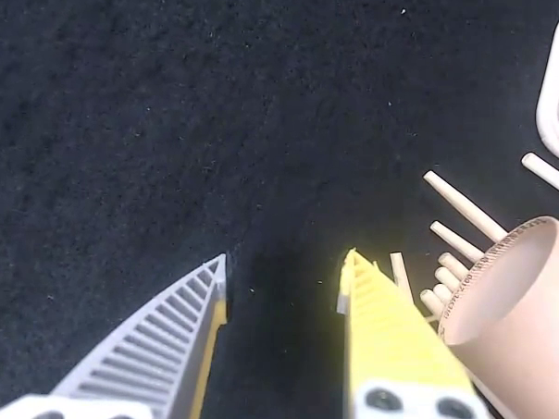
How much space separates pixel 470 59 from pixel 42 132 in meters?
0.17

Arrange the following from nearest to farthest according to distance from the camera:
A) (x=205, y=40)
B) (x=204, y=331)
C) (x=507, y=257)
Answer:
1. (x=204, y=331)
2. (x=507, y=257)
3. (x=205, y=40)

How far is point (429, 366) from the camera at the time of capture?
86 millimetres

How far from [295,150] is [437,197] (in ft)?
0.20

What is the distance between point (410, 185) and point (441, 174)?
0.01 m

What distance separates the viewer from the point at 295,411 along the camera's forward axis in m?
0.16

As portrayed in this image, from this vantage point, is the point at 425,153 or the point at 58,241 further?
the point at 425,153

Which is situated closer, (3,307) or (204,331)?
(204,331)

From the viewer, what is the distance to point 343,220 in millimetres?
166

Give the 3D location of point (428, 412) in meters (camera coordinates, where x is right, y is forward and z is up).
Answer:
(0.026, 0.075, -0.036)

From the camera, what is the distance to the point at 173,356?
8.1cm

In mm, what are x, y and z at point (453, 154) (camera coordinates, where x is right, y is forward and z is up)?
(72, 176, 23)

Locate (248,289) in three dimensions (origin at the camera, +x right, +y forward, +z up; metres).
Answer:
(-0.012, 0.158, -0.030)

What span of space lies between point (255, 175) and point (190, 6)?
0.233ft

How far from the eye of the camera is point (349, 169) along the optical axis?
169 mm

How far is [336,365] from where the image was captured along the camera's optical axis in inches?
6.29

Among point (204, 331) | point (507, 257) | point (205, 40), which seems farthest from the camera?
point (205, 40)

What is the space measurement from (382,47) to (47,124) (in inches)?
5.31

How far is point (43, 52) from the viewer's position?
0.15 metres

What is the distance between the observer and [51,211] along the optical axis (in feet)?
0.49

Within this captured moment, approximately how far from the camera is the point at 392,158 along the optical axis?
0.17 meters

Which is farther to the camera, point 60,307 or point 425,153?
point 425,153
